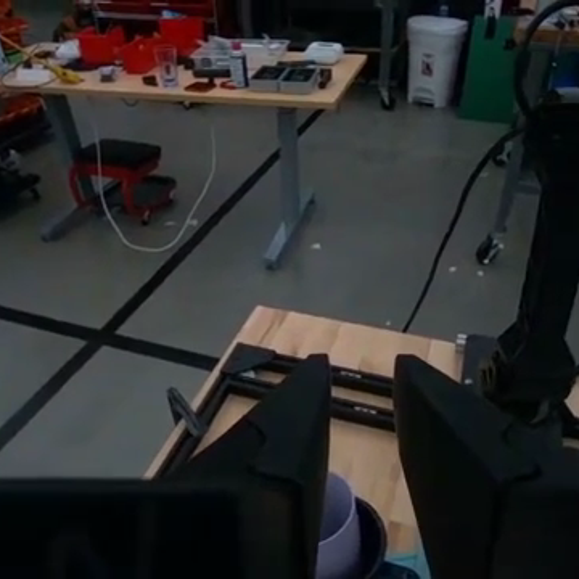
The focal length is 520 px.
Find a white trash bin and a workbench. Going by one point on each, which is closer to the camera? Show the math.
White trash bin: pixel (436, 58), depth ≈ 445.8 cm
Workbench: pixel (240, 95), depth ≈ 213.7 cm
Depths: 213.7 < 445.8
Answer: workbench
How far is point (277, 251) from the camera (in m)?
2.595
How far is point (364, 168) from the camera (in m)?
3.567
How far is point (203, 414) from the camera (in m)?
0.685
